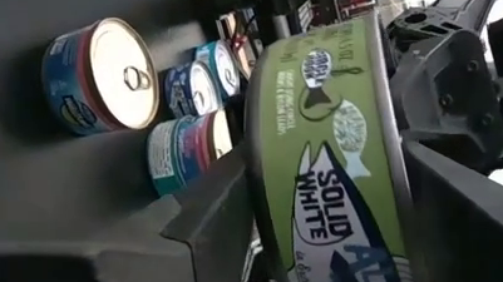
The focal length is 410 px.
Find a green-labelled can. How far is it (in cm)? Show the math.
Pixel: (329, 178)
Edges: (254, 185), (402, 159)
Apparent size = sqrt((402 - 254)^2 + (185 - 159)^2) = 150 px
Physical size ≈ 3.3 cm
Depth = focal length * physical size / apparent size = 410 * 3.3 / 150 = 9.0 cm
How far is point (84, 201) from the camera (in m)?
0.295
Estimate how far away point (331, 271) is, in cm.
8.6
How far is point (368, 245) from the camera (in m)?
0.084
